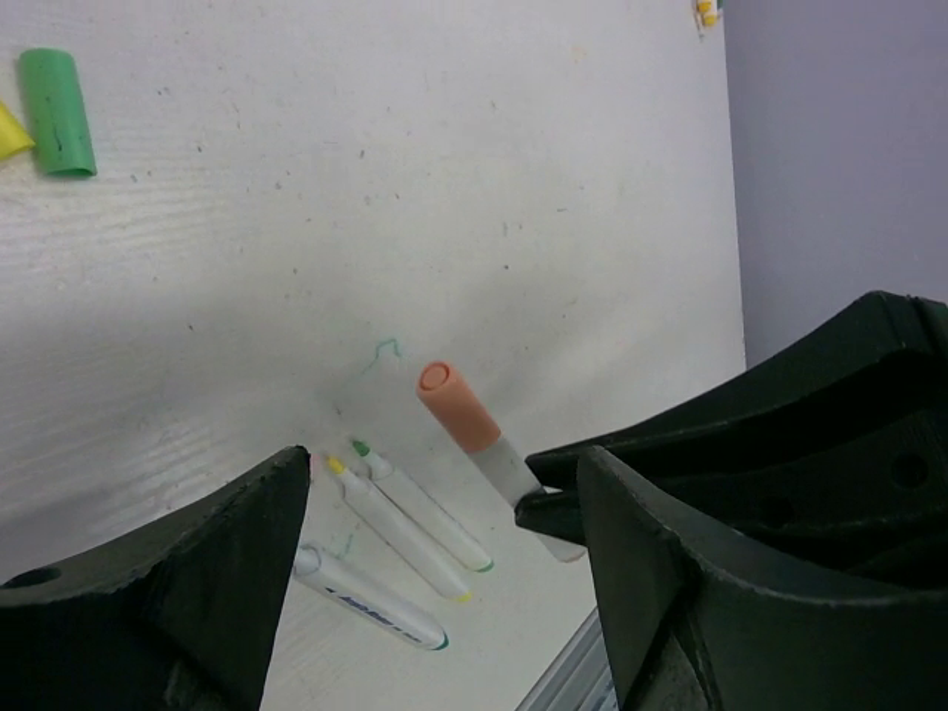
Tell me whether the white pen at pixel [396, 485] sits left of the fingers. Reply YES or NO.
YES
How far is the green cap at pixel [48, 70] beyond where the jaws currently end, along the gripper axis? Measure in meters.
around 0.074 m
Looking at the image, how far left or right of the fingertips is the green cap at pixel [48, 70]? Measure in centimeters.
left by 10.4 cm
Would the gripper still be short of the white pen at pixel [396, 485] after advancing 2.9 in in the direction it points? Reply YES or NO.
NO
